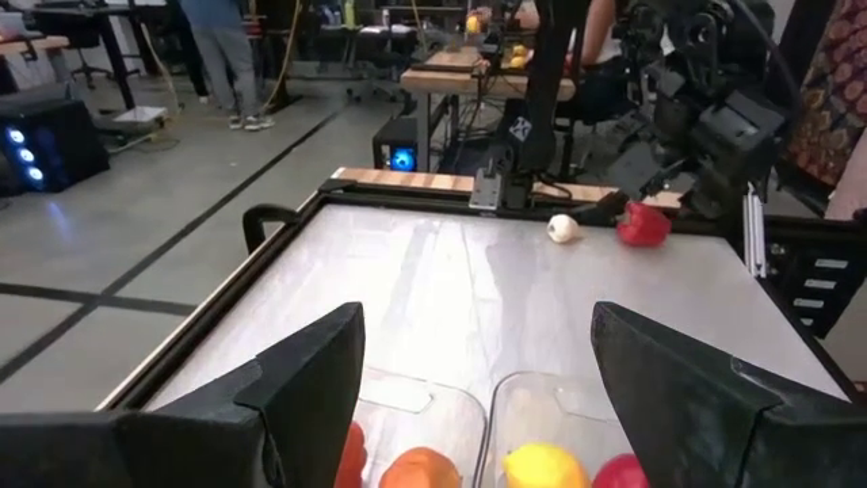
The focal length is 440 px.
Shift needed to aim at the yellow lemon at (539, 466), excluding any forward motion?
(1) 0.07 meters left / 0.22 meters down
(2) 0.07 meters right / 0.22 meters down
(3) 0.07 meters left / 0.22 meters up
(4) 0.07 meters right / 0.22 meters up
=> 2
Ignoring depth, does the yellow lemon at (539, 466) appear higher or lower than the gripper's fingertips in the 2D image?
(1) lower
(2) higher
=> 1
